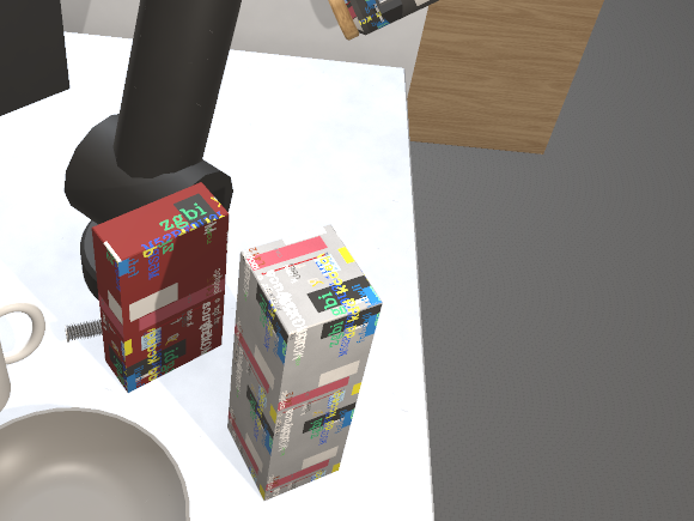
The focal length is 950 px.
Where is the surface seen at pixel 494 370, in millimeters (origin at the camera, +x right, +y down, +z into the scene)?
(283, 211, 1824)

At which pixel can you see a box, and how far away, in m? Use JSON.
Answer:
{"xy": [298, 357], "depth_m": 0.603}

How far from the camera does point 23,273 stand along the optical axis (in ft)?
2.807

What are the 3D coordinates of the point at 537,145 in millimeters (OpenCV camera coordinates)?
(445, -268, 2228)

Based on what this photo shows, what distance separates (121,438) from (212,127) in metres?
0.396

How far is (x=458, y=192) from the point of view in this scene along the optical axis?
2132 mm

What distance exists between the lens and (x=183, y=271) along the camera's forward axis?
720 mm

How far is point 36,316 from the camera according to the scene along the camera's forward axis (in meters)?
0.742

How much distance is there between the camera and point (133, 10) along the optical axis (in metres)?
1.064

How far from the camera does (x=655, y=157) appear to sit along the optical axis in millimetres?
2302

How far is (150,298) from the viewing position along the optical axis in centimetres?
71.7

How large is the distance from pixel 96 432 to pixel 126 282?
0.135 meters

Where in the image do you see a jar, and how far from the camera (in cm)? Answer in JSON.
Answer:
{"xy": [364, 6], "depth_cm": 96.2}

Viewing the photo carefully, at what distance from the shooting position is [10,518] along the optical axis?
703 mm

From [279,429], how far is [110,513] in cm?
15.8
